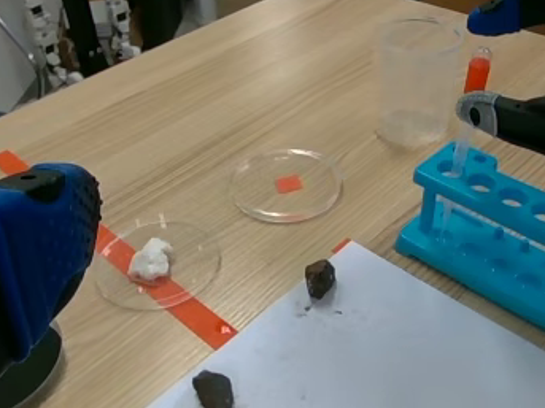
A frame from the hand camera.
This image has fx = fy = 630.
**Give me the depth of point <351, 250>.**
17.9 inches

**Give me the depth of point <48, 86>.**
79.3 inches

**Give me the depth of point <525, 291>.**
15.5 inches

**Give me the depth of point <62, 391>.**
14.8 inches

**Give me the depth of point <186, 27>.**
98.9 inches

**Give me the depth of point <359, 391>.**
14.3 inches

